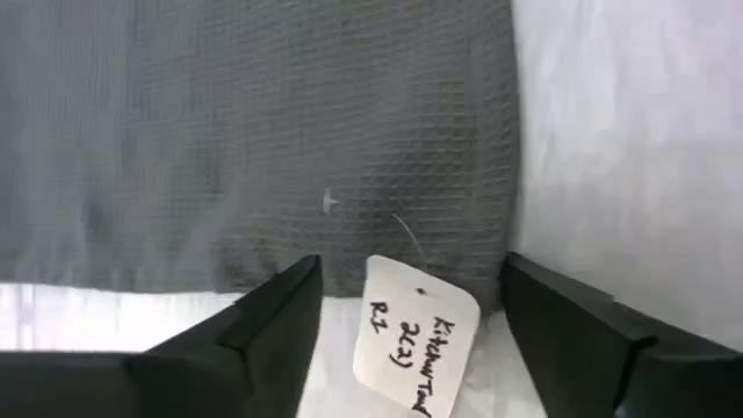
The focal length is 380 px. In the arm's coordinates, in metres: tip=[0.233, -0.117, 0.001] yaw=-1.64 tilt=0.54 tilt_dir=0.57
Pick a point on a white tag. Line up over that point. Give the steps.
White tag: pixel (415, 334)
Spot straight below the gripper: (415, 276)
Offset right in the picture ≈ -0.001 m
Offset up in the picture ≈ -0.018 m
Picture right, in the arm's axes = (cos(yaw), sin(yaw)) = (cos(-1.64), sin(-1.64)) = (-0.069, -0.998)
Picture up, in the arm's axes = (-sin(yaw), cos(yaw)) = (0.998, -0.069)
Move = offset right × picture right + offset up × picture up = -0.001 × (-0.069, -0.998) + (-0.018) × (0.998, -0.069) = (-0.018, 0.002) m
Goal = tip + move = (0.233, -0.117) + (-0.018, 0.002) = (0.215, -0.115) m
Length of the move = √((-0.018)² + 0.002²) = 0.018 m
Lined up already (within 0.02 m)? 0.018 < 0.02, so yes
